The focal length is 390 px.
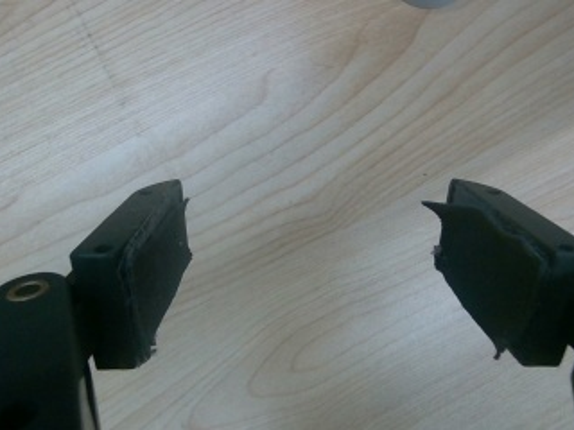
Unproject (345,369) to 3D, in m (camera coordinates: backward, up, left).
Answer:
(-0.173, -0.069, -0.026)

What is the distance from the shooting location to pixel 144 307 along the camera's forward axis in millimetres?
80

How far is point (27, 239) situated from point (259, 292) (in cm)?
11.1

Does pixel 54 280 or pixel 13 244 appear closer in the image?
pixel 54 280

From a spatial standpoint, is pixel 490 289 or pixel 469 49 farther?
pixel 469 49

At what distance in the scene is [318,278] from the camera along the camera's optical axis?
17.8 centimetres

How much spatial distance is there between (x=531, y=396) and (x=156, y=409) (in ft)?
0.55

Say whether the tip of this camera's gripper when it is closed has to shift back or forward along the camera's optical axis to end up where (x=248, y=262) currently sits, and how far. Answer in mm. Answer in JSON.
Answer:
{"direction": "forward", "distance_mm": 72}

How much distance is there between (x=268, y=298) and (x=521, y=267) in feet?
0.39

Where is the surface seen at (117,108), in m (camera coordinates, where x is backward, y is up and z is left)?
(-0.189, 0.052, 0.082)

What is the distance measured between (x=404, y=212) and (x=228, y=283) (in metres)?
0.09

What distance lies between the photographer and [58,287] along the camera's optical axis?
7.1 cm

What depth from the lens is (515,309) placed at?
7.8 centimetres

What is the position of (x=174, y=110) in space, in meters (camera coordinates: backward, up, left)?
(-0.189, 0.051, 0.054)

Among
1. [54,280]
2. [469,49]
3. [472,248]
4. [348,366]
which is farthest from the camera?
[469,49]

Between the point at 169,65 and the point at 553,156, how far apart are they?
193 millimetres

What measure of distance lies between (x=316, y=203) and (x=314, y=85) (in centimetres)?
5.9

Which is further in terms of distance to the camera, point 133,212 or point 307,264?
point 307,264

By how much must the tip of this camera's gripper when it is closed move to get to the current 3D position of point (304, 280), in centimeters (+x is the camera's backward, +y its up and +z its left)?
(-7.1, -3.4, -0.3)

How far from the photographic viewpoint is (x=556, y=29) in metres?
0.20

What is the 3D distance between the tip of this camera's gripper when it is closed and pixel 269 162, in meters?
0.08

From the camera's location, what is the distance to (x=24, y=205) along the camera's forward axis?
0.599ft

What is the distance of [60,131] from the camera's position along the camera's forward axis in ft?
0.61

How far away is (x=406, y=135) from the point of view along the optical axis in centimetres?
18.8

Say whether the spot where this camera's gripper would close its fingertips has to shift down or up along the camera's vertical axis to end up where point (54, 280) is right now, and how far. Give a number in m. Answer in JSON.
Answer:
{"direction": "down", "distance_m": 0.017}

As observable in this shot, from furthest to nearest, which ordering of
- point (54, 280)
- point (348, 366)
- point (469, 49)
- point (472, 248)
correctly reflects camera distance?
point (469, 49)
point (348, 366)
point (472, 248)
point (54, 280)

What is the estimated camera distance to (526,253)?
0.07 meters
